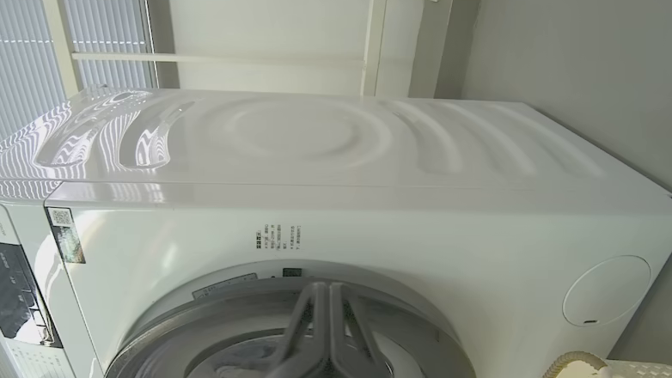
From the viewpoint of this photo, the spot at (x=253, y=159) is 47.7cm away.
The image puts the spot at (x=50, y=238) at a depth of 38.5cm.
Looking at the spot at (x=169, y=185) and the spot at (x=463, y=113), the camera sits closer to the spot at (x=169, y=185).
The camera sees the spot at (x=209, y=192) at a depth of 40.9cm.
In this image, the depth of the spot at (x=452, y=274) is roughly 44.3cm.
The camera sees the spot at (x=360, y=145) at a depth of 53.4cm.
